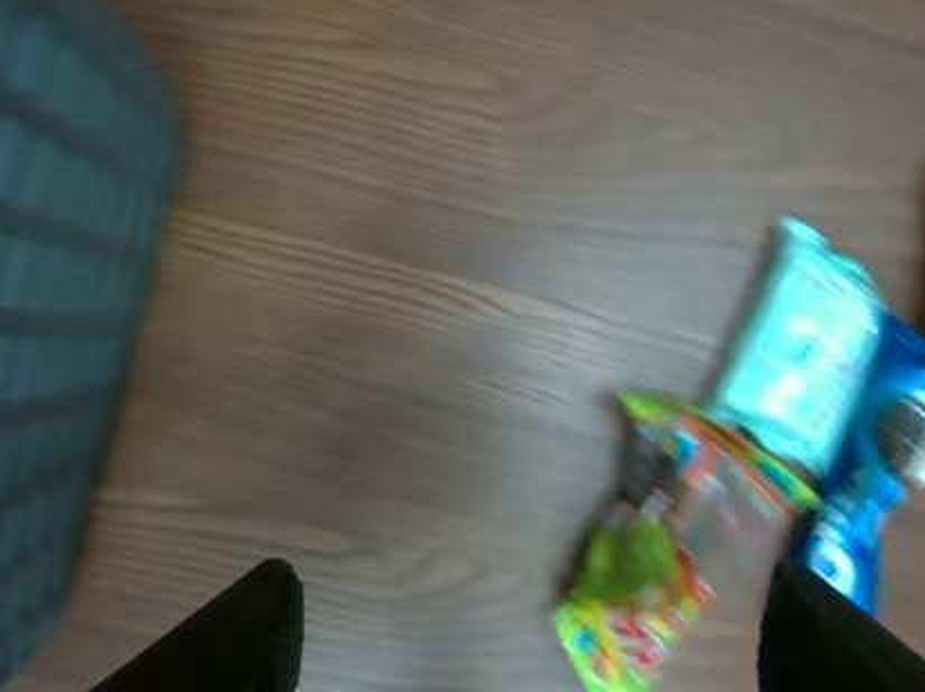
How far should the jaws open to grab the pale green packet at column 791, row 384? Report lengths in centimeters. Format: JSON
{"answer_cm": 7.1}

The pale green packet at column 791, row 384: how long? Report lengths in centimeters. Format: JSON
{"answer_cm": 11.6}

